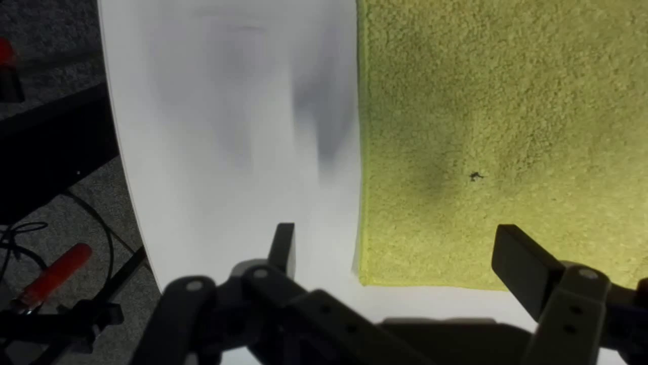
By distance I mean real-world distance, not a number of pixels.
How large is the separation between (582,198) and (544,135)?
0.04 meters

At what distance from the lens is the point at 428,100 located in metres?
0.18

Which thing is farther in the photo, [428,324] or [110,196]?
[110,196]

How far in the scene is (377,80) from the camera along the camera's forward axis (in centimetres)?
17.6

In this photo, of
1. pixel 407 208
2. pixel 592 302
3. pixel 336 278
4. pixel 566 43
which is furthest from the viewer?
pixel 336 278

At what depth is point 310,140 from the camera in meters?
0.20

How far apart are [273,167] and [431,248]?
0.10 metres

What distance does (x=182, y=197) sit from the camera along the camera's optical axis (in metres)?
0.23

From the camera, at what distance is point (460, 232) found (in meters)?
0.21

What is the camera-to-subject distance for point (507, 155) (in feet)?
0.61

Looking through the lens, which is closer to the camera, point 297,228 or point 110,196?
point 297,228

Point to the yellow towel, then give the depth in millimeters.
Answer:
(500, 136), 181 millimeters

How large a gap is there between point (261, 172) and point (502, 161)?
0.422 feet

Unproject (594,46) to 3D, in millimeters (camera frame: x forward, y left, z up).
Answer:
(157, -113, 58)

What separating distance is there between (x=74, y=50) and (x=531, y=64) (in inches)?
45.07

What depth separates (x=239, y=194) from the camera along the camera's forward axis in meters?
0.22

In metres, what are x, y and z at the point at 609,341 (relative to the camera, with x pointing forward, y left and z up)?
(0.114, -0.087, -0.048)

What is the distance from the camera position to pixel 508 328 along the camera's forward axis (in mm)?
94
